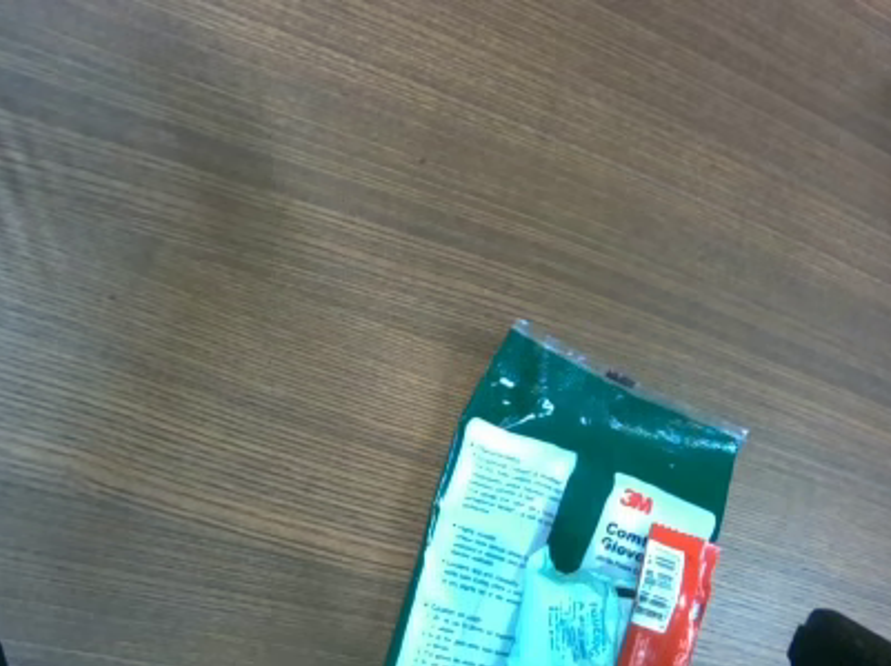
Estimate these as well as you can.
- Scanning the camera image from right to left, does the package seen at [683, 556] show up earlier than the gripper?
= yes
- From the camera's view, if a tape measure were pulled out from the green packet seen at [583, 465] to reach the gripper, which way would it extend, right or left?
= left
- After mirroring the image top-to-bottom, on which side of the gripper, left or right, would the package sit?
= right
